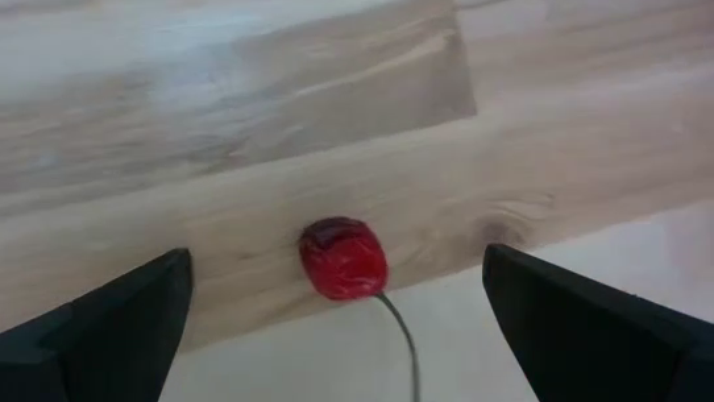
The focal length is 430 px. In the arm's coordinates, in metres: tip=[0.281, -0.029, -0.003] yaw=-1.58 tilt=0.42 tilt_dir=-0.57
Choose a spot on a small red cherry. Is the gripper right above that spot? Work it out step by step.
Small red cherry: at (341, 260)
Spot straight below the gripper: (336, 266)
Gap right in the image ≈ 0.000 m
Gap up in the image ≈ 0.002 m
Image right, in the arm's axes = (cos(yaw), sin(yaw)) = (cos(-1.58), sin(-1.58)) = (-0.009, -1.000)
Image up, in the arm's axes = (-sin(yaw), cos(yaw)) = (1.000, -0.009)
Move = gap right × image right + gap up × image up = 0.000 × (-0.009, -1.000) + 0.002 × (1.000, -0.009) = (0.002, 0.000) m
Goal = tip + move = (0.281, -0.029) + (0.002, 0.000) = (0.283, -0.029) m
Length of the move = √(0.002² + 0.000²) = 0.002 m
Lined up (within 0.02 m)? 0.002 < 0.02, so yes
